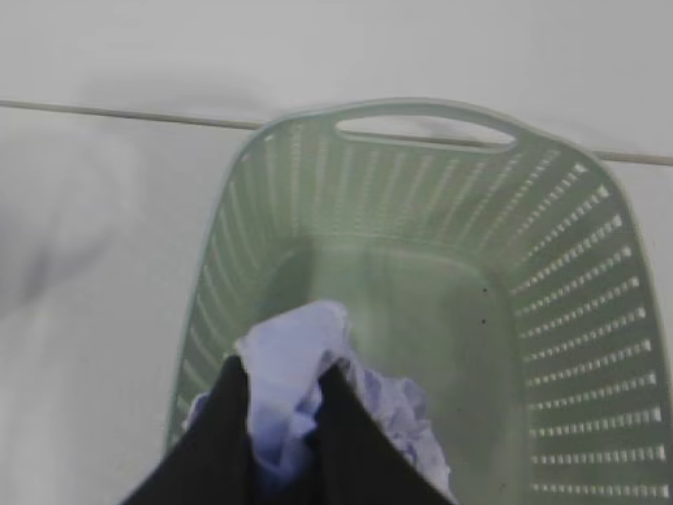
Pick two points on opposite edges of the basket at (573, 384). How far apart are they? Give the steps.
Real span: about 15.7 cm
Opposite edges: (205, 241), (669, 389)
Apparent span = sqrt((669 - 205)^2 + (389 - 241)^2) = 487 px
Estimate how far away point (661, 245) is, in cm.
30.9
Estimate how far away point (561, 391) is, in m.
0.26
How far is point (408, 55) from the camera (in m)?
0.34
